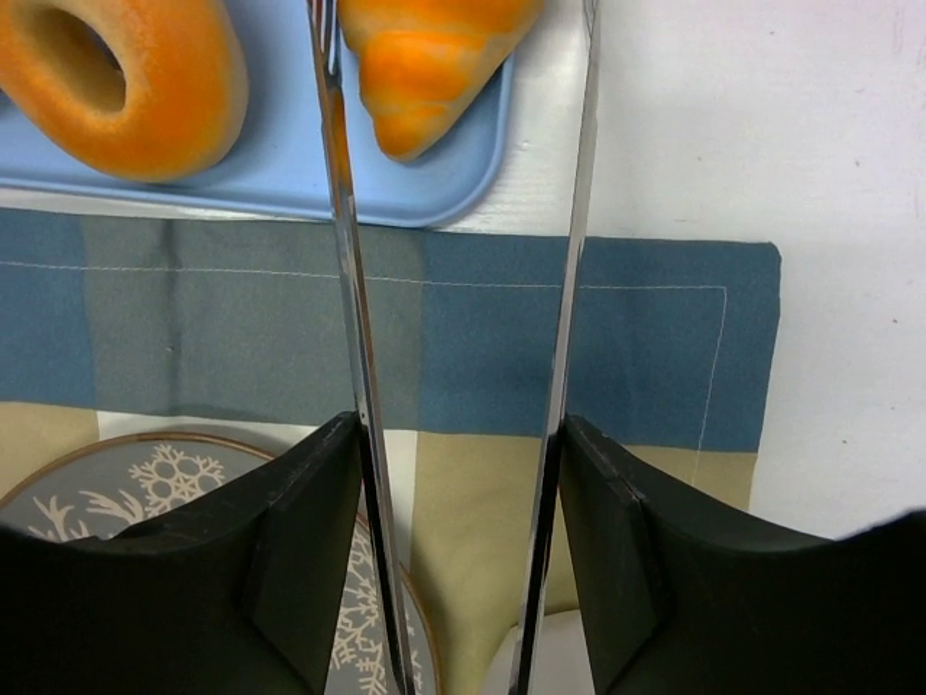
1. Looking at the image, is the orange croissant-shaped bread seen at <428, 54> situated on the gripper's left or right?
Left, judging by the image.
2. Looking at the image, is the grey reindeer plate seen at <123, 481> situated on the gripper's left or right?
Left, judging by the image.
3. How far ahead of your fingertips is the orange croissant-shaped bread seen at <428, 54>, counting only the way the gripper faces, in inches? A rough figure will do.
Looks like 4 inches.
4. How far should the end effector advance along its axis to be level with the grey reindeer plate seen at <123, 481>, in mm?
Something like 27 millimeters.
